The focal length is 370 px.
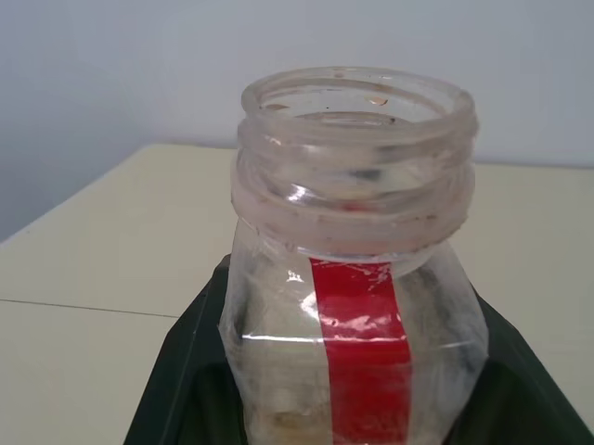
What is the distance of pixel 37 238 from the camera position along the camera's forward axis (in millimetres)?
405

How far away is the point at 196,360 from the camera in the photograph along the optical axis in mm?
60

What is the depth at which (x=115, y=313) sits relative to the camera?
0.294 metres

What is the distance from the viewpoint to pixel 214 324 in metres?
0.066

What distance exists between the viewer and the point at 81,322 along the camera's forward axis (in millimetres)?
287

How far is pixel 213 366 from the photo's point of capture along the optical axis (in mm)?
59
